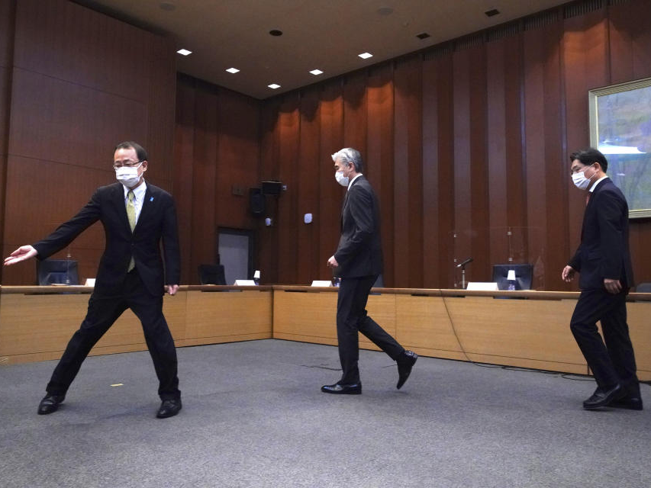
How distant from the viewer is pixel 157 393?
2843mm

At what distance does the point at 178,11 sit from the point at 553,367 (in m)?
6.03

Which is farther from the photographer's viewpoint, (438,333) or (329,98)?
(329,98)

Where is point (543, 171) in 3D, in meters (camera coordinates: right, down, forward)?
(2.72, -0.90, 6.24)

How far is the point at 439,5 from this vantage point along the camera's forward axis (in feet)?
20.6

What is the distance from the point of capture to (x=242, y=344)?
18.0ft

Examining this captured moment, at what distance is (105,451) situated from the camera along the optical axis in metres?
1.84

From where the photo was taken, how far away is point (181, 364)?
13.1ft

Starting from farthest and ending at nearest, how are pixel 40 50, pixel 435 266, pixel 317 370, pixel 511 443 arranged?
pixel 435 266 > pixel 40 50 > pixel 317 370 > pixel 511 443

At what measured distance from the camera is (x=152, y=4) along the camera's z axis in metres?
6.38

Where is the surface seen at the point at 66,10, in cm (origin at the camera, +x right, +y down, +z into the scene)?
(-317, -285, 611)

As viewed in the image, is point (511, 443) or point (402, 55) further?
point (402, 55)

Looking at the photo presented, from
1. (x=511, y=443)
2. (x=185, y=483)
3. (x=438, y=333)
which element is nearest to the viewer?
(x=185, y=483)

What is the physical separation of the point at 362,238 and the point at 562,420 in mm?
1349

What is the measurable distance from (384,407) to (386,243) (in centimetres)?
516

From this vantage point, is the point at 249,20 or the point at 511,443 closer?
the point at 511,443

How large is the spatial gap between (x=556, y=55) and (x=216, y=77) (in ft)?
17.5

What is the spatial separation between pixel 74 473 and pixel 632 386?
2658 mm

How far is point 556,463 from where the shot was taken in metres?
1.76

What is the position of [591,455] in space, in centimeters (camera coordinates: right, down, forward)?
(99, 79, 186)

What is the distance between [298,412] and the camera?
8.11 feet

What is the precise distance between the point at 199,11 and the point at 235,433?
19.7ft

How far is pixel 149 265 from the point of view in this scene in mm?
2419
